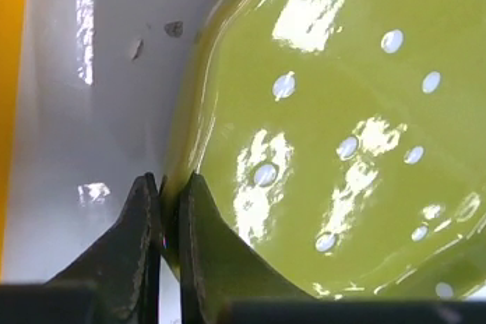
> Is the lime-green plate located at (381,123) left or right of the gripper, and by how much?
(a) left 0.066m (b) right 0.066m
b
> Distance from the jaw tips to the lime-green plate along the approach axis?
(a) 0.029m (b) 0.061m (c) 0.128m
a
